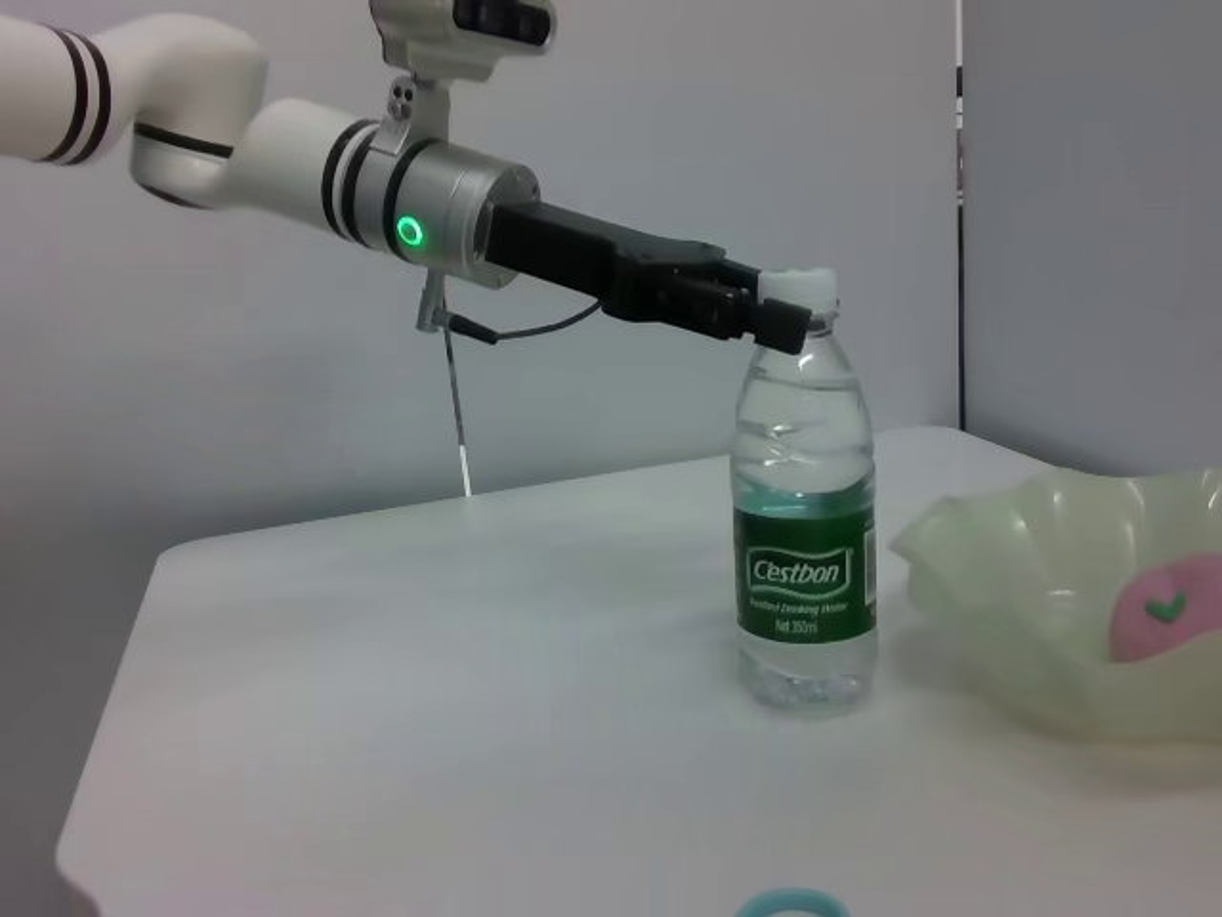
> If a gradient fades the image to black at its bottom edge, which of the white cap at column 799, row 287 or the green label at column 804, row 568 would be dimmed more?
the green label
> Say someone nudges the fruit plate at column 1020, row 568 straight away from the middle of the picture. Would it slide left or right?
right
